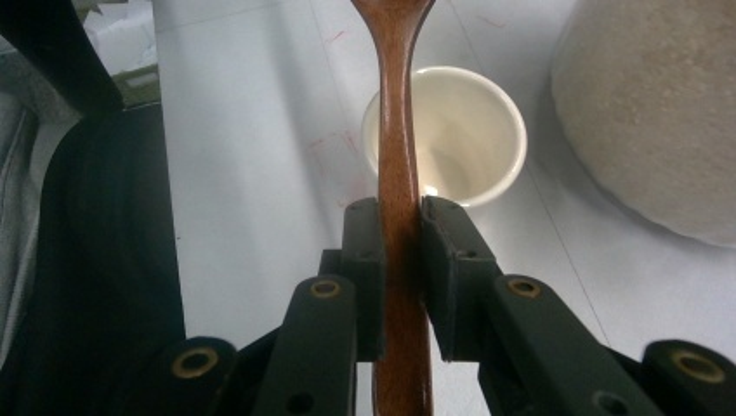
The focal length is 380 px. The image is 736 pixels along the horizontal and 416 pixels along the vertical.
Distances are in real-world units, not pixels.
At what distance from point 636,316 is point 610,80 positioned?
0.116 metres

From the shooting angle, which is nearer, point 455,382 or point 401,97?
point 401,97

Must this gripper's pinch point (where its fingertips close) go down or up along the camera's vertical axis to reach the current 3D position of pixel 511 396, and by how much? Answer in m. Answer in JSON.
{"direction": "down", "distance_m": 0.025}

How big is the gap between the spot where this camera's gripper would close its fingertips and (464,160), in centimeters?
10.3

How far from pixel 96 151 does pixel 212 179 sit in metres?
0.159

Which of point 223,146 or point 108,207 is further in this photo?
point 108,207

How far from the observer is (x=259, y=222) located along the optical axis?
0.682ft

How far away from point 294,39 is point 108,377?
10.93 inches

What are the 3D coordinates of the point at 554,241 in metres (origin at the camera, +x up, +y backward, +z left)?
(-0.018, -0.199, -0.099)

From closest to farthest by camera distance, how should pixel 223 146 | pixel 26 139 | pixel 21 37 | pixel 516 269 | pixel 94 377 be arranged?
pixel 516 269
pixel 223 146
pixel 94 377
pixel 26 139
pixel 21 37

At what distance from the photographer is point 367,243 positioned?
0.257 feet

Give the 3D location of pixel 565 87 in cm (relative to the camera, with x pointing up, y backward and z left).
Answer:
(6.1, -19.1, -10.1)

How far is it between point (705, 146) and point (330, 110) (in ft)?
0.578

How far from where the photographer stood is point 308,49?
245 millimetres

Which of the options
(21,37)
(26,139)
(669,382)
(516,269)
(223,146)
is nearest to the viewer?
(669,382)

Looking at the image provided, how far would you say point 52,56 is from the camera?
36.4 cm

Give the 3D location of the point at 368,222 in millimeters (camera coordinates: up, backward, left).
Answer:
(-4, -87, 0)

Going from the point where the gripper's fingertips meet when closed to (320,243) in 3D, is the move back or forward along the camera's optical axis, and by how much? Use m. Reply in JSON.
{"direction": "forward", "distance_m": 0.091}

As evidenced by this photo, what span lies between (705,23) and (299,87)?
190 millimetres

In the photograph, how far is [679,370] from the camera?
0.176 ft

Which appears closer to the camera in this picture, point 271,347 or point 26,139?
point 271,347

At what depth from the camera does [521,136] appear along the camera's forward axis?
0.143 meters

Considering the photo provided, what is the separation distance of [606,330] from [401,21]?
0.580 feet

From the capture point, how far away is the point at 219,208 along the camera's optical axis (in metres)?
0.211

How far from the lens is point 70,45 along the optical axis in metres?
0.371

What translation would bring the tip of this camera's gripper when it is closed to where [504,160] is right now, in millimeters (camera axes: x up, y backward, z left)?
(26, -39, -46)

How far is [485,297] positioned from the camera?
0.235ft
